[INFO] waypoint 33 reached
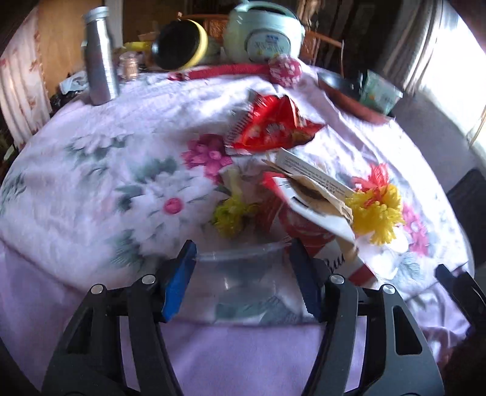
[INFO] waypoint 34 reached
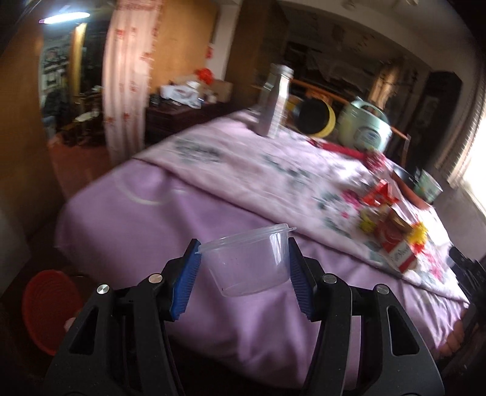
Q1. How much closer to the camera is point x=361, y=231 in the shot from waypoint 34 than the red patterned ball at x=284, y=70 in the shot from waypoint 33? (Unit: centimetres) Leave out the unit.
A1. 5.0

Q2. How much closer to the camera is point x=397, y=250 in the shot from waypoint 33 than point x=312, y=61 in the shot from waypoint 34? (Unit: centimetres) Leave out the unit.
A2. 381.5

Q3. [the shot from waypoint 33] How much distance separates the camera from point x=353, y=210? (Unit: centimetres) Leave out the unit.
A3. 11.9

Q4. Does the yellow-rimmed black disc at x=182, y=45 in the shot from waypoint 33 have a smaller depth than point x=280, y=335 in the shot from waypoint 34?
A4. No.

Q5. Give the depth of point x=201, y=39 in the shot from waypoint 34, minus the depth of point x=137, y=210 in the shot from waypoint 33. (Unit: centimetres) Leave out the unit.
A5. 160.4

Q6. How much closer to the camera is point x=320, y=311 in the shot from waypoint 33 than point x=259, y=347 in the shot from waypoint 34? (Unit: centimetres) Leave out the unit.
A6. 6.0

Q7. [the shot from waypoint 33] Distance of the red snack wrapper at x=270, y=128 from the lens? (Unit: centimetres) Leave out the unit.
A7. 20.1

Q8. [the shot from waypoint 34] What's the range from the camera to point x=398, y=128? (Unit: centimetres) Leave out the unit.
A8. 179.6

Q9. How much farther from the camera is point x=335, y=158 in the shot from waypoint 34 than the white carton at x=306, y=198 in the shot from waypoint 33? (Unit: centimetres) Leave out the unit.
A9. 41.0

